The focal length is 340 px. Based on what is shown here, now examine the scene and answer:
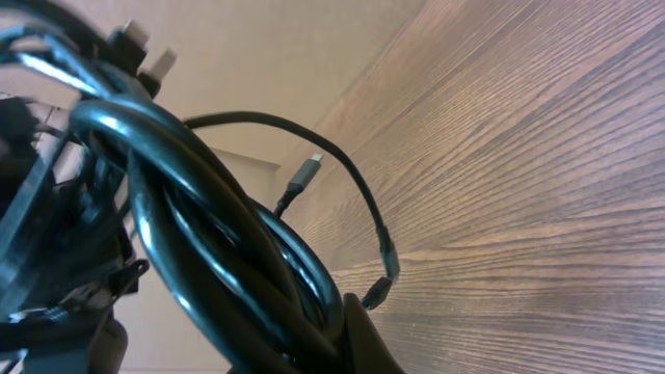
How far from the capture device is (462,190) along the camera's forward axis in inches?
14.47

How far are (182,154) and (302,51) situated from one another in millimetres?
616

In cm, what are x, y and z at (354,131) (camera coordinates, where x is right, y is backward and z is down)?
(4.8, -64.7, -10.3)

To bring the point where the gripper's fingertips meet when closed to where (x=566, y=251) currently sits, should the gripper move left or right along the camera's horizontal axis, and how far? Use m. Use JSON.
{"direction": "right", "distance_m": 0.183}

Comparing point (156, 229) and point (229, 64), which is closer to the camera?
point (156, 229)

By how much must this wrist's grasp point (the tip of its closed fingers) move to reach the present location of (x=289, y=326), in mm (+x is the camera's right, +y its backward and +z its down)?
(-8, 29, -7)

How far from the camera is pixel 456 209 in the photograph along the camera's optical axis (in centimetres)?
37.0

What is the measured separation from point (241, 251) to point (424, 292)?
1.185 feet

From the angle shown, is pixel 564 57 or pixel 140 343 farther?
pixel 140 343

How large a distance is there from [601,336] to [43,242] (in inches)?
13.18

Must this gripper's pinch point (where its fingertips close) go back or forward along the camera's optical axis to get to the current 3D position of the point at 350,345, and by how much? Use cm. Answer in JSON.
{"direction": "back", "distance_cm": 3.0}

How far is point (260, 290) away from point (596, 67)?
322mm

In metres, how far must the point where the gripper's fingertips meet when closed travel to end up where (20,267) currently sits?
0.150

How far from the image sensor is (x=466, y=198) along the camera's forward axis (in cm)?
36.1

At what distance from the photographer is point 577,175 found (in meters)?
0.262

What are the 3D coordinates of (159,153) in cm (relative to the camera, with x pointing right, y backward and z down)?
(-3.6, -7.0, -0.7)

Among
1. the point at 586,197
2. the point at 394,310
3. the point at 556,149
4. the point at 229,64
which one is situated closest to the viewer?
the point at 586,197

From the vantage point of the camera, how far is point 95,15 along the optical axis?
58.8 cm

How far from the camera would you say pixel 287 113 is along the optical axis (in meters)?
0.826

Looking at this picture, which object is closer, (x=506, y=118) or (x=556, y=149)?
(x=556, y=149)

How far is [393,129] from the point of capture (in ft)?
1.714

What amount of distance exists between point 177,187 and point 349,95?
664 millimetres

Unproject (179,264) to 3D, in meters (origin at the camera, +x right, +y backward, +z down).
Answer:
(-0.029, -0.064, 0.015)

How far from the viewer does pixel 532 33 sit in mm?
326

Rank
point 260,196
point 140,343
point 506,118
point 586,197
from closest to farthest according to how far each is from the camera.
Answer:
point 586,197 → point 506,118 → point 140,343 → point 260,196

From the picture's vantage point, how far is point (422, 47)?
1.619ft

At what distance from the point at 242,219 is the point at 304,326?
26 mm
